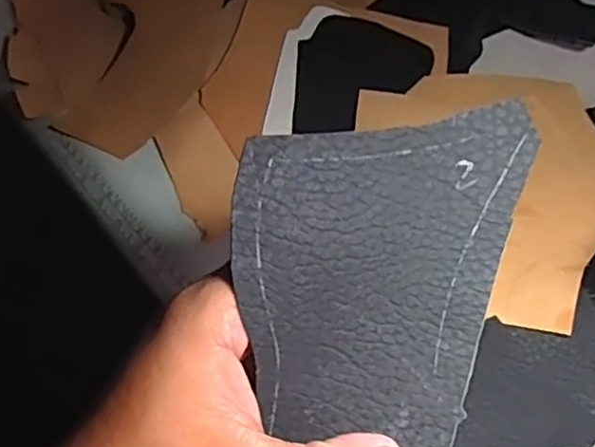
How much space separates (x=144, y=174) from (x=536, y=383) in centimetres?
30.0

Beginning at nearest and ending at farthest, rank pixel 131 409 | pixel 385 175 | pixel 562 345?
1. pixel 131 409
2. pixel 385 175
3. pixel 562 345

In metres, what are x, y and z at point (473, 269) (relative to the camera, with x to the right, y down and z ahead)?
(0.066, 0.018, 0.244)

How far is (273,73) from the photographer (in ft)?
1.59

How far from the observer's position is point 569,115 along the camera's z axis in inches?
18.42

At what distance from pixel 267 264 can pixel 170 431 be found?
0.221 ft

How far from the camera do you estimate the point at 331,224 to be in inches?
9.12

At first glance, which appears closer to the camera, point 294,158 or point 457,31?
point 294,158

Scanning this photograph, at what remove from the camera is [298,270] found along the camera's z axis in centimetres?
23.1

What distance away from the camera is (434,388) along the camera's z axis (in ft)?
0.79

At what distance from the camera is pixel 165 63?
49.7cm

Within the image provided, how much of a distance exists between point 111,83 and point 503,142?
35.0 cm

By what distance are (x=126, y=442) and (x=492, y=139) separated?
0.561 feet

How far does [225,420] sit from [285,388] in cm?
3.2

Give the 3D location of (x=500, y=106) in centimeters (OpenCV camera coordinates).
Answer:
(7.3, -4.1, 24.2)

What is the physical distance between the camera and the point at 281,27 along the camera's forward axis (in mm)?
500

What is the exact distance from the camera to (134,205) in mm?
459

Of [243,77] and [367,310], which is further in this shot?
[243,77]

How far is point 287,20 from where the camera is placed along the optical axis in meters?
0.50

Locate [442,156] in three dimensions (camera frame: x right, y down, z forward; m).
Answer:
(0.053, -0.024, 0.240)

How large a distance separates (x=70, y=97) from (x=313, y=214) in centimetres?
34.2

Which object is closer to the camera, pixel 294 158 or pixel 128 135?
pixel 294 158

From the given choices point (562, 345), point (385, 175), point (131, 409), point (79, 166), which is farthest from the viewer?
point (79, 166)
